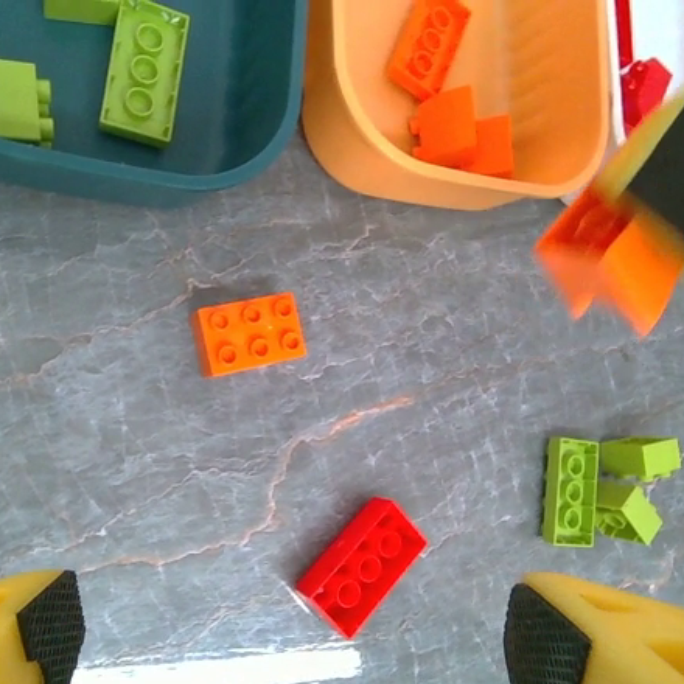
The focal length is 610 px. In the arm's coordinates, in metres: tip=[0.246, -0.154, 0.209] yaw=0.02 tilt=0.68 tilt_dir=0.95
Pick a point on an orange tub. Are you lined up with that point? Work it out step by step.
Orange tub: at (533, 55)
Going straight down, the gripper lands at: (107, 486)
Offset right in the image ≈ 0.238 m
Offset up in the image ≈ 0.240 m
Image right, in the arm's axes = (cos(yaw), sin(yaw)) = (cos(0.02), sin(0.02)) = (1.000, 0.020)
Image up, in the arm's axes = (-sin(yaw), cos(yaw)) = (-0.020, 1.000)
Move = offset right * image right + offset up * image up = 0.238 * (1.000, 0.020) + 0.240 * (-0.020, 1.000) = (0.233, 0.245) m
Goal = tip + move = (0.246, -0.154) + (0.233, 0.245) = (0.479, 0.091) m
Length of the move = sqrt(0.233^2 + 0.245^2) = 0.338 m
Lined up (within 0.02 m)? 0.338 >= 0.02, so no
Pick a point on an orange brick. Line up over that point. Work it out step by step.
Orange brick: at (243, 335)
Going straight down, the gripper lands at: (107, 486)
Offset right in the image ≈ 0.058 m
Offset up in the image ≈ 0.068 m
Image right, in the arm's axes = (cos(yaw), sin(yaw)) = (cos(0.02), sin(0.02)) = (1.000, 0.020)
Image up, in the arm's axes = (-sin(yaw), cos(yaw)) = (-0.020, 1.000)
Move = offset right * image right + offset up * image up = 0.058 * (1.000, 0.020) + 0.068 * (-0.020, 1.000) = (0.057, 0.069) m
Goal = tip + move = (0.246, -0.154) + (0.057, 0.069) = (0.303, -0.085) m
Length of the move = sqrt(0.057^2 + 0.069^2) = 0.089 m
Lined up already (within 0.02 m)? 0.089 >= 0.02, so no
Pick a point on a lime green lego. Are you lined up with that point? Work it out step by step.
Lime green lego: at (150, 31)
Going straight down, the gripper lands at: (107, 486)
Offset right in the image ≈ 0.015 m
Offset up in the image ≈ 0.209 m
Image right, in the arm's axes = (cos(yaw), sin(yaw)) = (cos(0.02), sin(0.02)) = (1.000, 0.020)
Image up, in the arm's axes = (-sin(yaw), cos(yaw)) = (-0.020, 1.000)
Move = offset right * image right + offset up * image up = 0.015 * (1.000, 0.020) + 0.209 * (-0.020, 1.000) = (0.011, 0.209) m
Goal = tip + move = (0.246, -0.154) + (0.011, 0.209) = (0.257, 0.055) m
Length of the move = sqrt(0.011^2 + 0.209^2) = 0.209 m
Lined up (within 0.02 m)? 0.209 >= 0.02, so no
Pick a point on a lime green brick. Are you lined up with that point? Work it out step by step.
Lime green brick: at (571, 459)
Going straight down, the gripper lands at: (107, 486)
Offset right in the image ≈ 0.269 m
Offset up in the image ≈ 0.001 m
Image right, in the arm's axes = (cos(yaw), sin(yaw)) = (cos(0.02), sin(0.02)) = (1.000, 0.020)
Image up, in the arm's axes = (-sin(yaw), cos(yaw)) = (-0.020, 1.000)
Move = offset right * image right + offset up * image up = 0.269 * (1.000, 0.020) + 0.001 * (-0.020, 1.000) = (0.269, 0.006) m
Goal = tip + move = (0.246, -0.154) + (0.269, 0.006) = (0.515, -0.148) m
Length of the move = sqrt(0.269^2 + 0.006^2) = 0.269 m
Lined up (within 0.02 m)? 0.269 >= 0.02, so no
